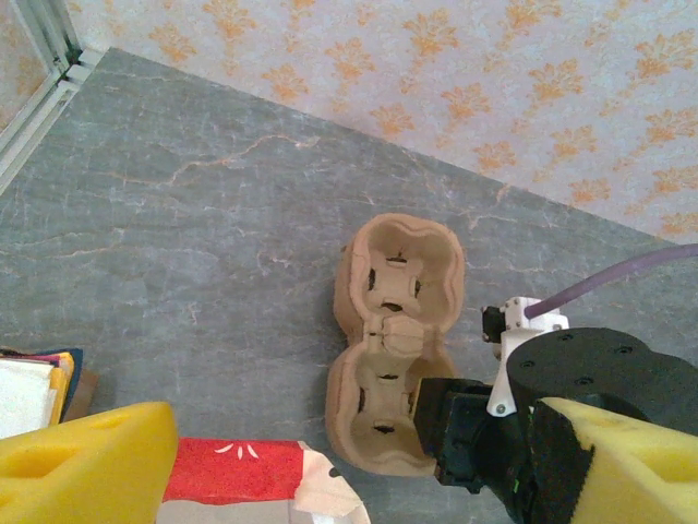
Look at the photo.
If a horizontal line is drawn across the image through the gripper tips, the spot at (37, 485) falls below it.
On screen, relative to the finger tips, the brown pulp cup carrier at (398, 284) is higher.
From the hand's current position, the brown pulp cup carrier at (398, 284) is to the right.
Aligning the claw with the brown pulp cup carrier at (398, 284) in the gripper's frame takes 47mm right and 127mm down.
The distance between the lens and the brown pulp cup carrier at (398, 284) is 414mm.
